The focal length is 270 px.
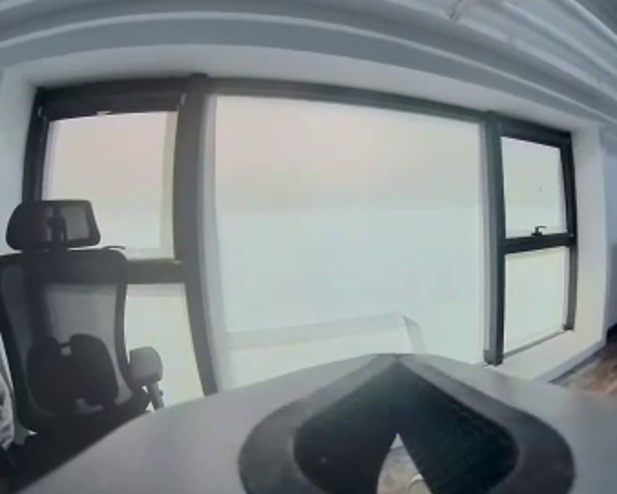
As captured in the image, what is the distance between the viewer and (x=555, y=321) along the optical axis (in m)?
1.618

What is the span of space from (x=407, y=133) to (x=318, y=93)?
1.791 feet

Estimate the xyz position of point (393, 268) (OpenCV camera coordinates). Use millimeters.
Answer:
(454, 126, 1449)

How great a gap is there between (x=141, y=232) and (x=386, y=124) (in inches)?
53.75

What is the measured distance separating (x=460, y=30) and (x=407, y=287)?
1402 mm

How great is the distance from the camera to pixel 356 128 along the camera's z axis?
53.86 inches

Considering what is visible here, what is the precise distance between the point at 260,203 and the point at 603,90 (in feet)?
7.900

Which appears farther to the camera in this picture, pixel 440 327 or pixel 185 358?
pixel 440 327

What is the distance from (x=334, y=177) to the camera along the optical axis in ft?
4.527

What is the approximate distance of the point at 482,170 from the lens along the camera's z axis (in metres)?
1.438

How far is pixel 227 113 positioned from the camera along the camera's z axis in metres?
1.308

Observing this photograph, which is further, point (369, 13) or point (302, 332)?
point (302, 332)

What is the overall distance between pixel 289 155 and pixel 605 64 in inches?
76.48

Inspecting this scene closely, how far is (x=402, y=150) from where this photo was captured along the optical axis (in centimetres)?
139.8

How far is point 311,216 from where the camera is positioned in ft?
4.549

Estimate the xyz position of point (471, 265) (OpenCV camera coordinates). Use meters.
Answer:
(0.993, 0.135, 1.498)

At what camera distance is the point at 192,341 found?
1294 millimetres

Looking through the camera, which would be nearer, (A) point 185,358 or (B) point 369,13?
(B) point 369,13

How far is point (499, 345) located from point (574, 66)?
1.864 m

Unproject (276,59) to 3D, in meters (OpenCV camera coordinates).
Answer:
(-0.178, -0.794, 1.056)

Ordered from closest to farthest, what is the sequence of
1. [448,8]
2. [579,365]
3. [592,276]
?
[448,8] < [579,365] < [592,276]

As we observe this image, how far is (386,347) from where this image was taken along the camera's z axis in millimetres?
1481

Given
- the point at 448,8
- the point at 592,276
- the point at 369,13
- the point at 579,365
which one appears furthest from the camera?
the point at 592,276
